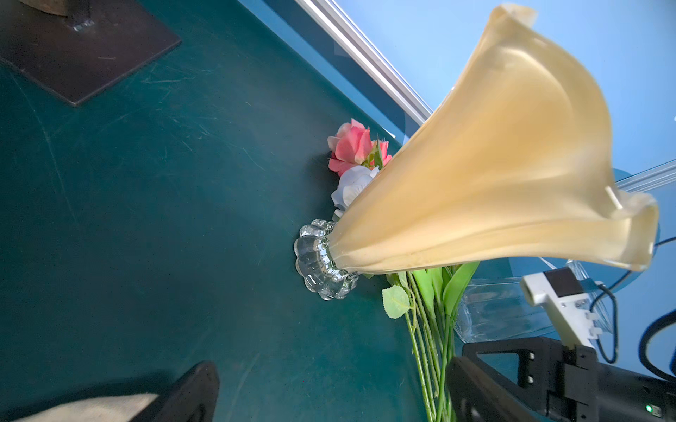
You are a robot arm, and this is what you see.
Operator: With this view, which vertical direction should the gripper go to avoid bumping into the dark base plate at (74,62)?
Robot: down
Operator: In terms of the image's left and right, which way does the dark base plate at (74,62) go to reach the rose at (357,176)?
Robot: right
